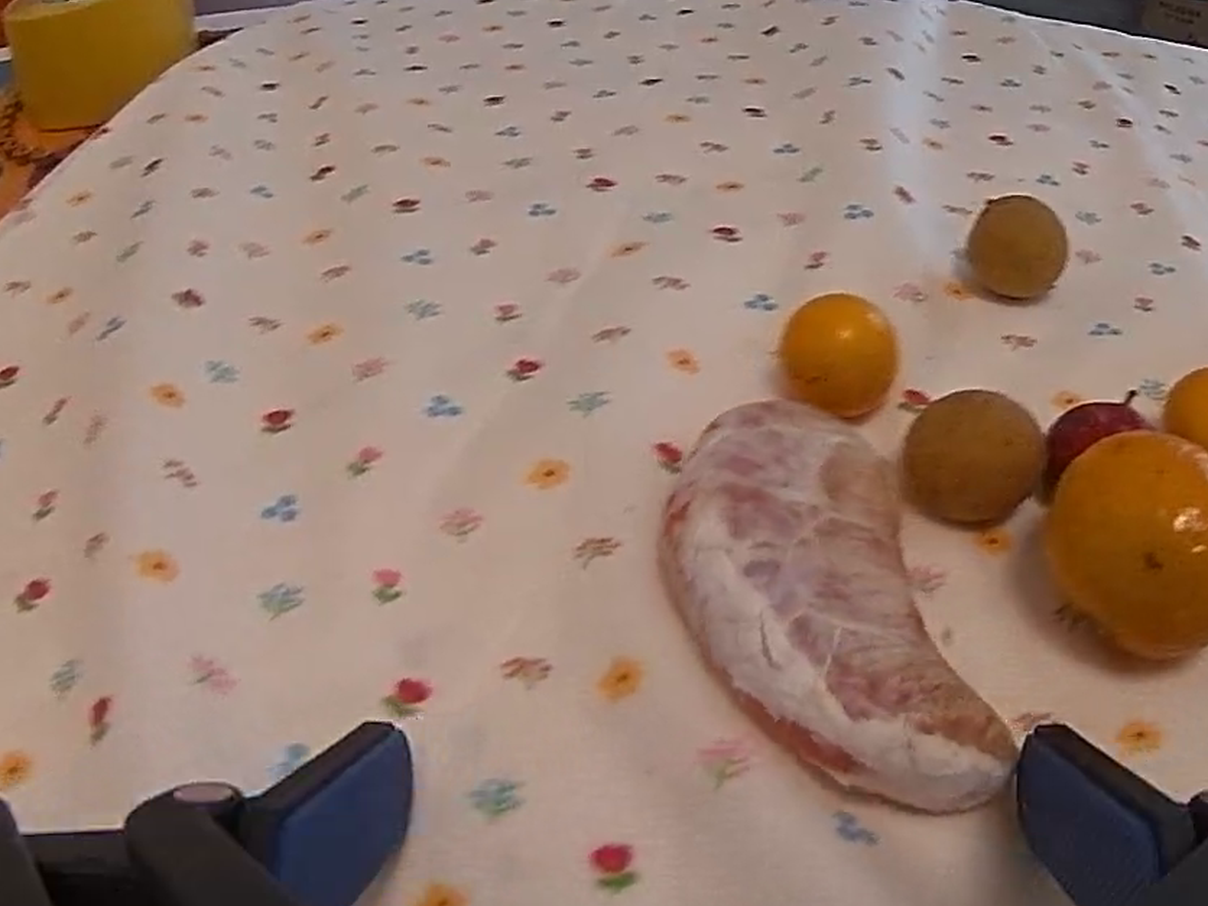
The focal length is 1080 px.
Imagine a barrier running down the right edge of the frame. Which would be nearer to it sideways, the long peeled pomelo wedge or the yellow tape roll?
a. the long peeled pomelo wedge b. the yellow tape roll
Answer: a.
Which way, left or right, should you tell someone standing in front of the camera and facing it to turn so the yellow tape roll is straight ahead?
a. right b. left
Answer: a.
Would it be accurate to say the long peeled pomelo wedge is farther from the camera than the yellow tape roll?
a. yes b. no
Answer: b.
